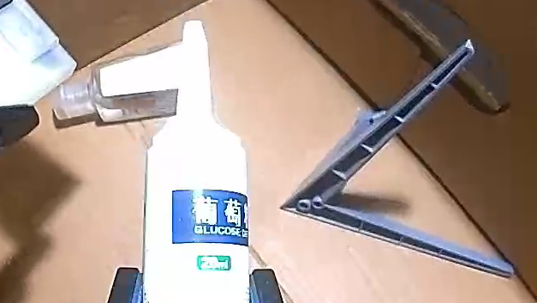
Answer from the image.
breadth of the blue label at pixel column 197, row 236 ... 0.4 in
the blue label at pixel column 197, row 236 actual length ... 0.7 in
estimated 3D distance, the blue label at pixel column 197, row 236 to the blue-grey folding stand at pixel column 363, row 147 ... 4.5 in
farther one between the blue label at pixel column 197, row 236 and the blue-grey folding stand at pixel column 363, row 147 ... The blue-grey folding stand
